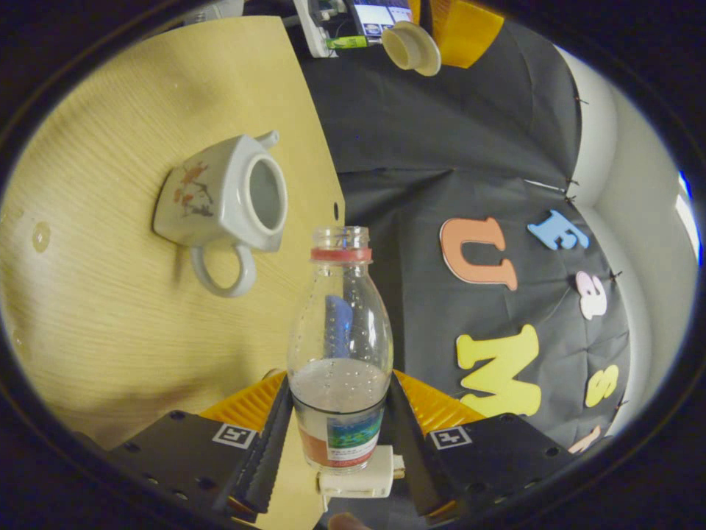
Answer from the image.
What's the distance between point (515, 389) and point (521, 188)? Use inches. 30.7 in or so.
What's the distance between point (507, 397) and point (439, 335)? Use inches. 12.0 in or so.
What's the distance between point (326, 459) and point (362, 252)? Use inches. 5.7 in or so.
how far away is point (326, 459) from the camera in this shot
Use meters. Roughly 0.102 m from the viewpoint.
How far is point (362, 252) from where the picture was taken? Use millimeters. It's 113 mm away.
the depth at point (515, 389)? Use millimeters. Maybe 474 mm.
